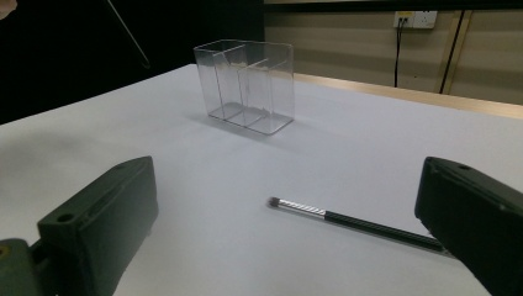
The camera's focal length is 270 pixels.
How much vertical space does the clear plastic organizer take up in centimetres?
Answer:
9.6 cm
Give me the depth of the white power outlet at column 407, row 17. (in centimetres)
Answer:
122.8 cm
